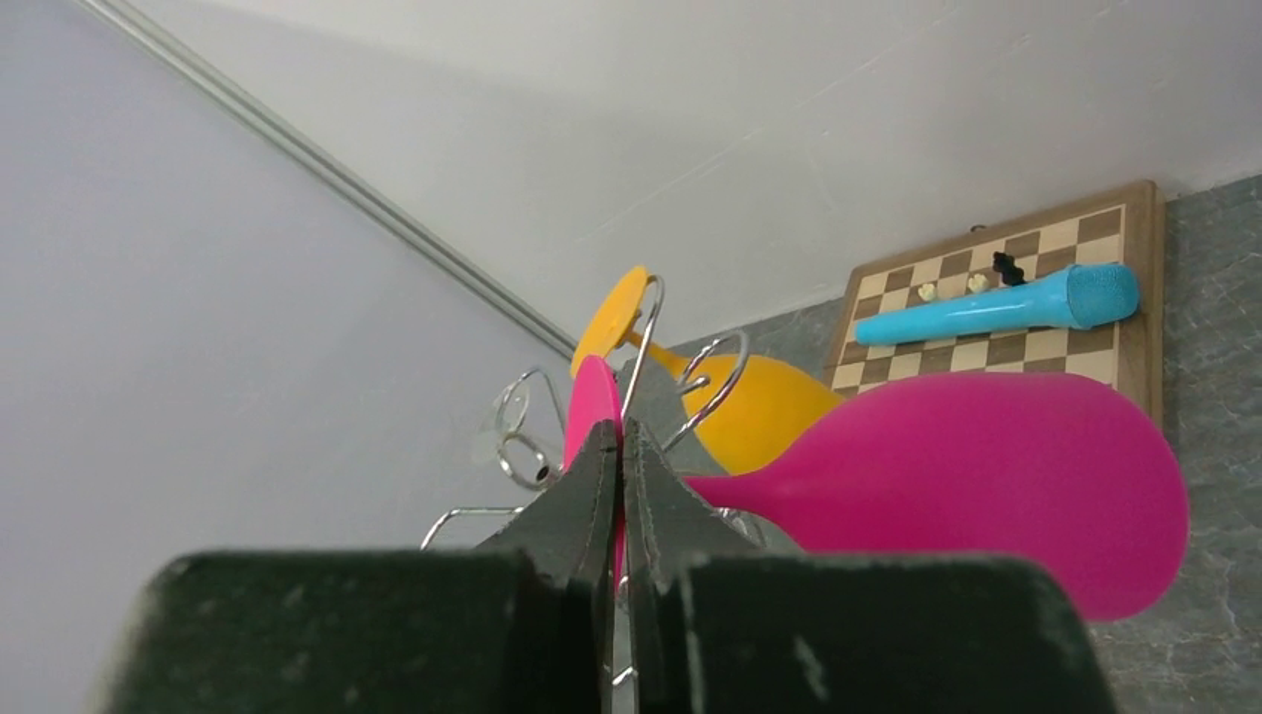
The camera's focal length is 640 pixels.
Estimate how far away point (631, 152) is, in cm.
73.0
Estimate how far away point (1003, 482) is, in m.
0.17
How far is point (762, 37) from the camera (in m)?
0.57
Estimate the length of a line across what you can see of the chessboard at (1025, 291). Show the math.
Physical size ≈ 30.0 cm
Edges: (851, 277), (1161, 302)
Size in pixels = √((1161 − 851)² + (302 − 277)²) = 311 px
